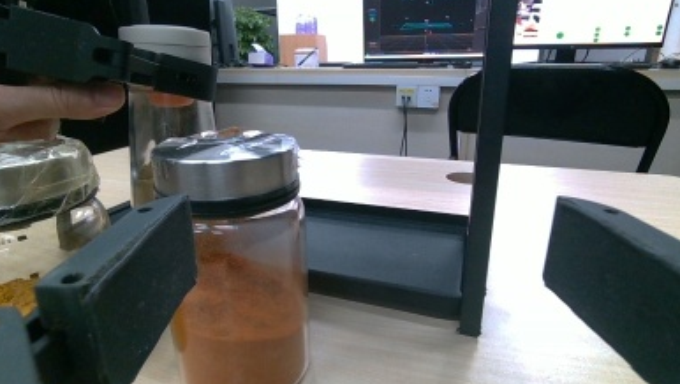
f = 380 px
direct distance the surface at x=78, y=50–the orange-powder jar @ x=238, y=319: 15.0 cm
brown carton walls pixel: not visible
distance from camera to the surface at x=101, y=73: 18.8 cm
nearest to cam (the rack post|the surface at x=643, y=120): the rack post
